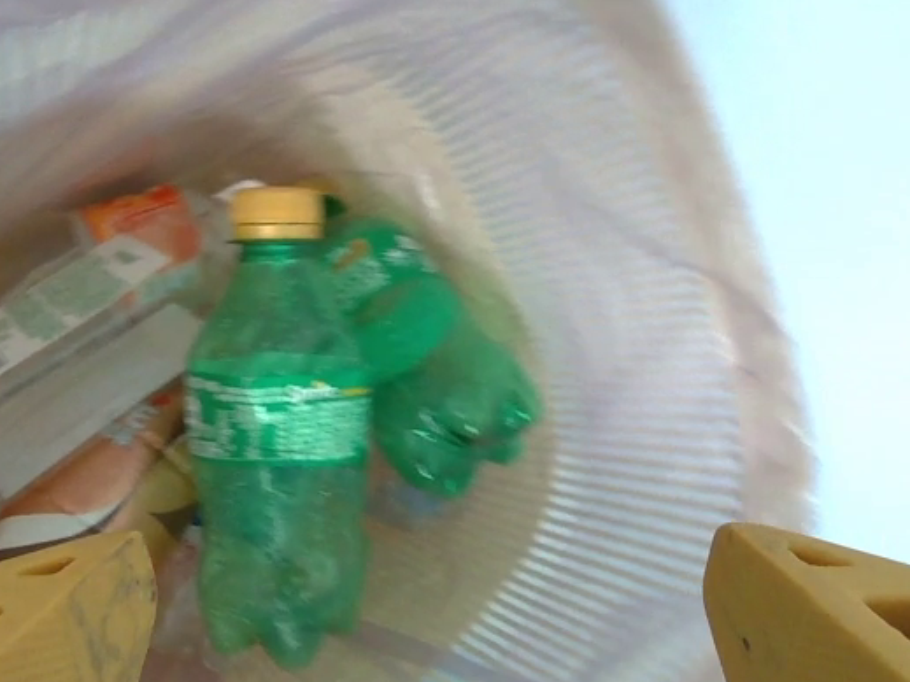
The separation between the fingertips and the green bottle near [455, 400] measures 0.149 m.
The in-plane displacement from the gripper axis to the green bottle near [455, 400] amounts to 0.010 m to the right and 0.062 m down.
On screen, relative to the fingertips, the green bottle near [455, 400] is higher.
